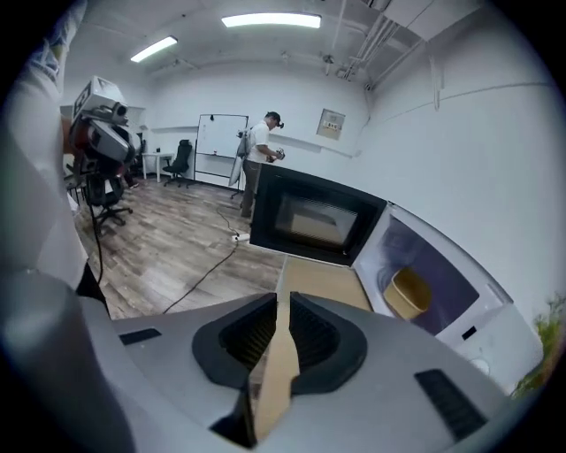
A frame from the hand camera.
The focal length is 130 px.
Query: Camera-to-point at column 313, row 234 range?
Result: Roughly 37.5 centimetres.
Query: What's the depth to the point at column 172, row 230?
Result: 135.0 centimetres or so.
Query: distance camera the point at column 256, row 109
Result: Its depth is about 210.8 centimetres.
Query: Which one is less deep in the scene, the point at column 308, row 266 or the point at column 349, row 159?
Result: The point at column 308, row 266, it seems.
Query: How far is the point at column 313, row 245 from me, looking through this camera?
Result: Looks like 38.7 centimetres.
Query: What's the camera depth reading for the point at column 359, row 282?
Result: The depth is 36.2 centimetres.
